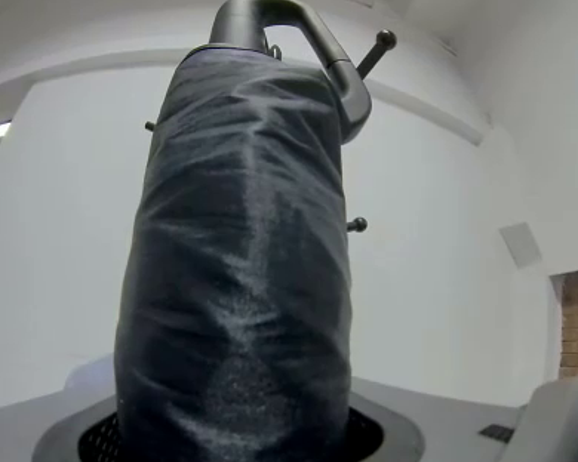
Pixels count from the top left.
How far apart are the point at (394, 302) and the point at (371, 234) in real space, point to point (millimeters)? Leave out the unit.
225
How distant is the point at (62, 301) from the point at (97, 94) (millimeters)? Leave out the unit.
825
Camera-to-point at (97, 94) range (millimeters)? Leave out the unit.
631
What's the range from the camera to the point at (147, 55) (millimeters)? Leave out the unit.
707
